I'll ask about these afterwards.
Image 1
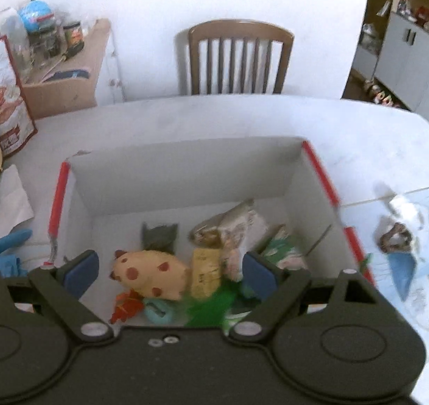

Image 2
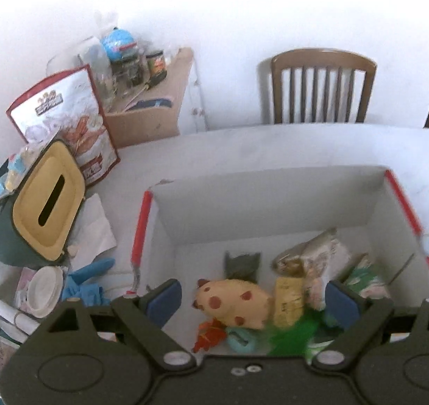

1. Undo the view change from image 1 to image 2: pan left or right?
right
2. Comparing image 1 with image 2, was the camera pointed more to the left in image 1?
no
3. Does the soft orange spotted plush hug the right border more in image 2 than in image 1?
yes
